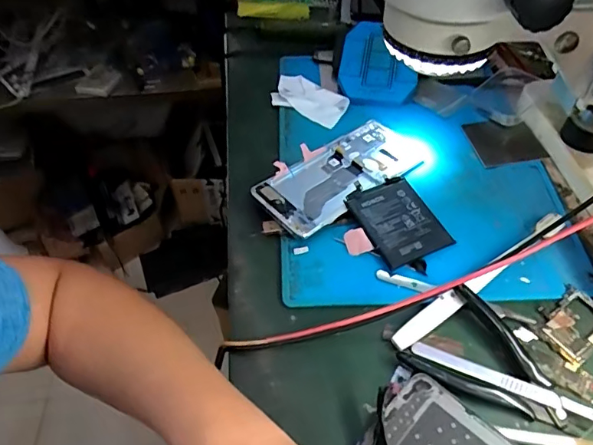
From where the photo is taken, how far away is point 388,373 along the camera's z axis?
0.342m

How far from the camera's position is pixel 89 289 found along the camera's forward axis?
0.345 meters

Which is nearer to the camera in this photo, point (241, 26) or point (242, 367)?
point (242, 367)

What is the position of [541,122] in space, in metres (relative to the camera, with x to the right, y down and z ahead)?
(0.240, -0.098, 0.484)

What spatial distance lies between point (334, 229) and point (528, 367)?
17.6 cm

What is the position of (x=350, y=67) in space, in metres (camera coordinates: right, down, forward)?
(0.058, -0.166, 0.527)

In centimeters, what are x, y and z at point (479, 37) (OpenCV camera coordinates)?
(12.3, -12.3, 33.0)

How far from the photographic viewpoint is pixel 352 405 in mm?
326

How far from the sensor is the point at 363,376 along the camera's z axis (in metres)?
0.339

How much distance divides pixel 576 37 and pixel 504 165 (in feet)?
0.470

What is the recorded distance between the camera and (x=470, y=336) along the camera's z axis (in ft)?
1.169

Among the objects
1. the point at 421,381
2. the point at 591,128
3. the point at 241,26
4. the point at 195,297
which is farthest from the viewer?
the point at 195,297

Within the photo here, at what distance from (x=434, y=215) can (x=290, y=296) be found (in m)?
0.143

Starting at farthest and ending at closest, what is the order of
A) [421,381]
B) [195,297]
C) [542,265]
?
[195,297], [542,265], [421,381]

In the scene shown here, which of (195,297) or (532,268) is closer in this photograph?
(532,268)

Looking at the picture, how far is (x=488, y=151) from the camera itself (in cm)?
49.0

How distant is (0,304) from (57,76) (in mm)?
829

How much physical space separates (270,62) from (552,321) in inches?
15.38

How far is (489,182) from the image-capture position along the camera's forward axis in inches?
17.73

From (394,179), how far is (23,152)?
112.1 cm

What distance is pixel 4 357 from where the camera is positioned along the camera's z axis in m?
0.297

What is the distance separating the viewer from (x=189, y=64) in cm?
92.0

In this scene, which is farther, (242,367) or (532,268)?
(532,268)
